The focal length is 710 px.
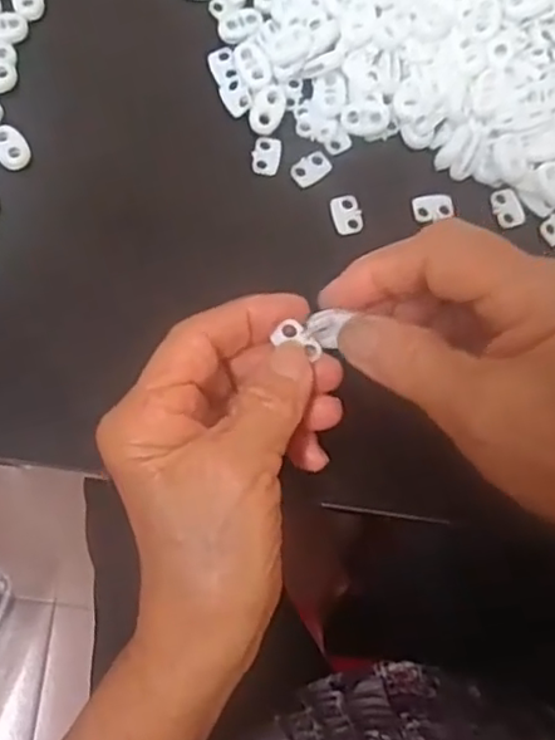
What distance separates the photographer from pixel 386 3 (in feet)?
1.188

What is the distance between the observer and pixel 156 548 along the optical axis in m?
0.218

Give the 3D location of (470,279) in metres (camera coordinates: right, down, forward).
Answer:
(0.058, -0.026, 0.238)

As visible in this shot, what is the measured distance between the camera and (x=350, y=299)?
0.265m

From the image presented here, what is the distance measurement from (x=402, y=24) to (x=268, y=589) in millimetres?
267

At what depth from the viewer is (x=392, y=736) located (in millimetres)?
352

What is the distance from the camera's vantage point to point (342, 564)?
0.869 m

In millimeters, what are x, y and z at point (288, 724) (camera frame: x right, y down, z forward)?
(4, 195, 378)

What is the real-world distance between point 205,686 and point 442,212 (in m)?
0.241

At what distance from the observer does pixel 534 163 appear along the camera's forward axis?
0.359 m

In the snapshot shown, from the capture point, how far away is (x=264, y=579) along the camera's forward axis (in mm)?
222

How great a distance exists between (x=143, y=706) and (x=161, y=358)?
0.116m

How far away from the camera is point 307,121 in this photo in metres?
0.357

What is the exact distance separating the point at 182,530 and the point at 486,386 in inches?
4.07

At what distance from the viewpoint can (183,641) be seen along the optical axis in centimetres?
21.8

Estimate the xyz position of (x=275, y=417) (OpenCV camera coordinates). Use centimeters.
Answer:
(-0.2, 1.7, 23.6)
